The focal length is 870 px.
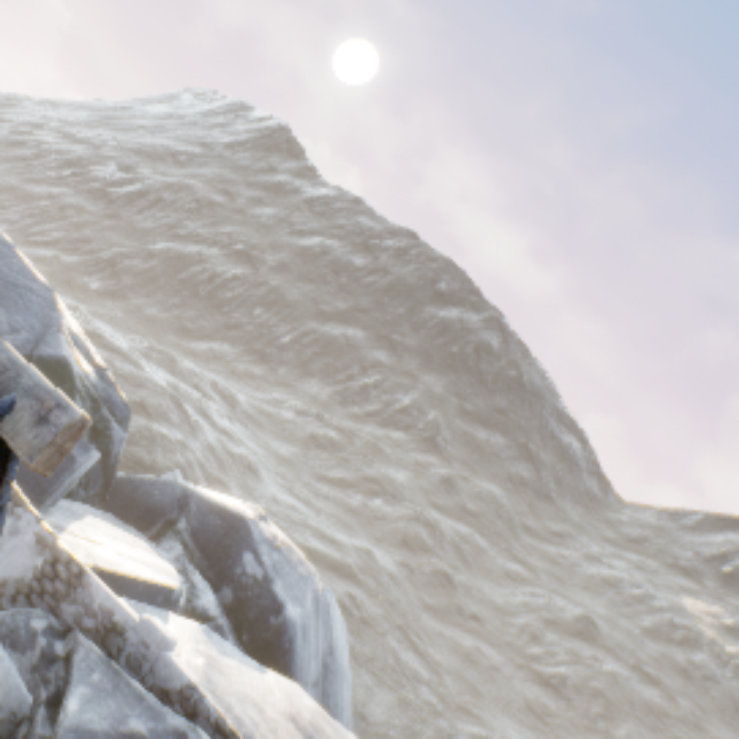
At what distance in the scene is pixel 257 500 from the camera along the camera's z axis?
175ft

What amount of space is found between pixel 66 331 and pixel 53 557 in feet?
29.1

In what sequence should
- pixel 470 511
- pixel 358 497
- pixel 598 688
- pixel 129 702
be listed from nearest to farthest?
pixel 129 702
pixel 598 688
pixel 358 497
pixel 470 511

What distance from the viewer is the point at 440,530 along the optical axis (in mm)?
71897

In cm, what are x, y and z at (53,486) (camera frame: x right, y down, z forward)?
(-782, 287, 2106)

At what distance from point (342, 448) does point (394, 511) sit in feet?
29.7

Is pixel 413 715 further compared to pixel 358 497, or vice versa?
pixel 358 497

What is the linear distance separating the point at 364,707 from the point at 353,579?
1108 centimetres

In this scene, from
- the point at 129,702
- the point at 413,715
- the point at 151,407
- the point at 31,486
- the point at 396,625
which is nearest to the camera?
the point at 129,702

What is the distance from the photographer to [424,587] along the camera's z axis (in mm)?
61852

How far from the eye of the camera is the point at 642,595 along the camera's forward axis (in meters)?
85.9

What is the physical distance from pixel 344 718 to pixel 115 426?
13.5 metres

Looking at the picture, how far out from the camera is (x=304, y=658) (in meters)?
26.2

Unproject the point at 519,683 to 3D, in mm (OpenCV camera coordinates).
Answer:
(8083, 18164, 59386)

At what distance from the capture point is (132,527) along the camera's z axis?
2716 centimetres

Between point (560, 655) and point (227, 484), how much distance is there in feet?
92.2

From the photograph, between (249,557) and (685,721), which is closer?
(249,557)

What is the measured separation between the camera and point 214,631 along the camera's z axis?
23.2 m

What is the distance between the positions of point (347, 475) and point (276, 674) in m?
47.9

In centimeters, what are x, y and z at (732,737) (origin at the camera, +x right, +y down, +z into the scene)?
(2371, 2446, 7239)

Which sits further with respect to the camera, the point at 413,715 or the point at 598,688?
the point at 598,688

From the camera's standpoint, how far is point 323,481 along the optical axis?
68270 mm

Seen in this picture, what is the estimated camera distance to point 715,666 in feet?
265
